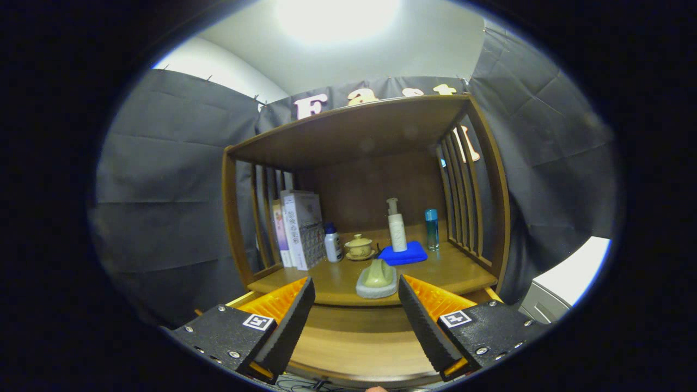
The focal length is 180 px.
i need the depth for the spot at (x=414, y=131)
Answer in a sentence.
The depth is 15.7 inches.
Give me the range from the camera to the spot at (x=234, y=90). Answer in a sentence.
It's 40.9 inches away.
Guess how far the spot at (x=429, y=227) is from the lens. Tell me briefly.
Estimated at 19.3 inches.
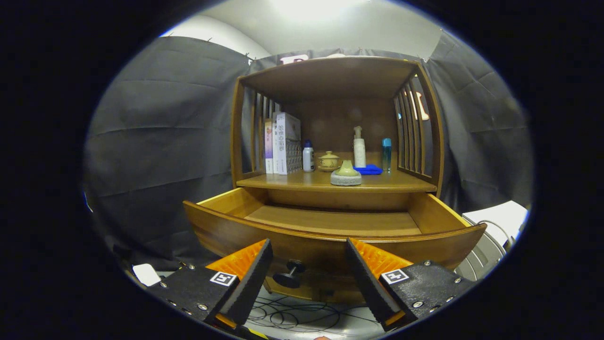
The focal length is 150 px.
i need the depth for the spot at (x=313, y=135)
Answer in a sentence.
The depth is 27.5 inches.
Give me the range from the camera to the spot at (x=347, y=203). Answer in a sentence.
It's 18.6 inches away.
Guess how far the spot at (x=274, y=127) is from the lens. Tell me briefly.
Estimated at 22.0 inches.
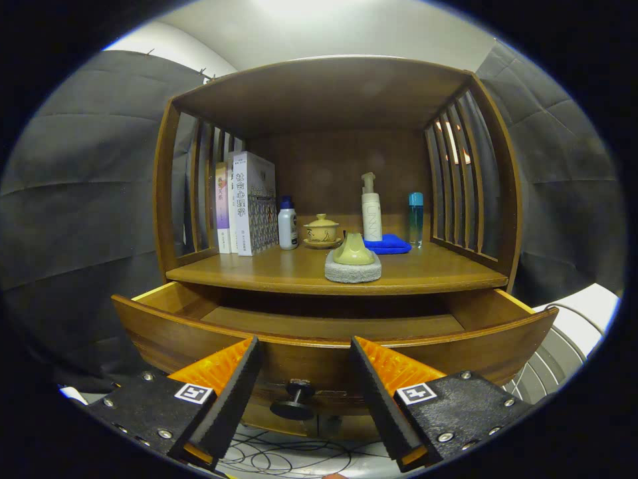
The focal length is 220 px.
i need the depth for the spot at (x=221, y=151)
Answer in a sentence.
The depth is 18.2 inches.
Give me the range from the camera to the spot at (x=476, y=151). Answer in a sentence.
It's 10.9 inches away.
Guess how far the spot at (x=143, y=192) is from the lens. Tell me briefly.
Estimated at 28.3 inches.
